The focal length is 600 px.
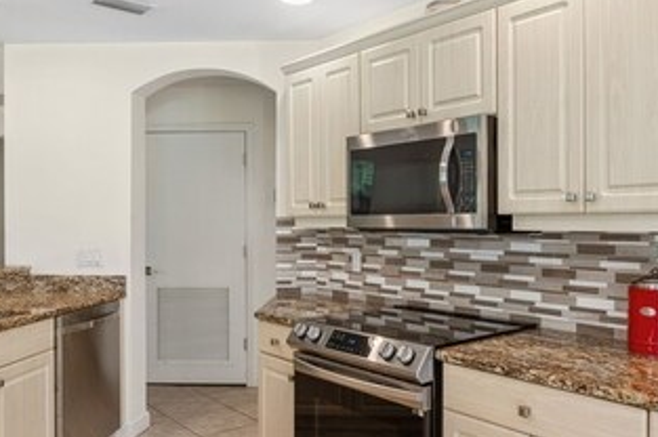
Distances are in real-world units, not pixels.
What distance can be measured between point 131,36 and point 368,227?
6.25ft

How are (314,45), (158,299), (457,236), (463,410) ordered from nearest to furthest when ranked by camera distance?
(463,410) < (457,236) < (314,45) < (158,299)

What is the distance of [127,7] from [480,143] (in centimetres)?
190

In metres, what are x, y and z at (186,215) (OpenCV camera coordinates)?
(-1.08, -0.02, 4.79)

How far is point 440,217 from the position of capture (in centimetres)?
227

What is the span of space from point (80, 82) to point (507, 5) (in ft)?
8.61

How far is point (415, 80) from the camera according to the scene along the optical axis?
2.48 m

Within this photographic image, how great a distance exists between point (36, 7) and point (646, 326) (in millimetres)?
3054

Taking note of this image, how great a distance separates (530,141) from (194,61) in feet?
7.40

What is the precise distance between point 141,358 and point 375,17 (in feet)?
8.05

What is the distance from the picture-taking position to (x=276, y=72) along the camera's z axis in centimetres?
351

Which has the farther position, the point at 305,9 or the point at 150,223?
the point at 150,223

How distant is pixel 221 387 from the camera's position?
4.71 m

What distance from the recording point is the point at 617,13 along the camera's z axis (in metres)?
1.77

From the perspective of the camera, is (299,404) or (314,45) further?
(314,45)

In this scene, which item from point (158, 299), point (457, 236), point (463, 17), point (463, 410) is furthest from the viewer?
point (158, 299)

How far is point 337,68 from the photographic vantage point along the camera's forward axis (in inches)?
114

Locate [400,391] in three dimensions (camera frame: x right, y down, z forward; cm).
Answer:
(25, 58, 198)

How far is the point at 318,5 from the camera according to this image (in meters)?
2.91

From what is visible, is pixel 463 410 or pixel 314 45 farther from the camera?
pixel 314 45

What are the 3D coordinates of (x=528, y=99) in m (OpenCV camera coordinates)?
(0.71, -0.42, 2.04)

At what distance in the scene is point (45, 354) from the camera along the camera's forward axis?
303 cm

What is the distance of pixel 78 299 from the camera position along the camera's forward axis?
3.39m
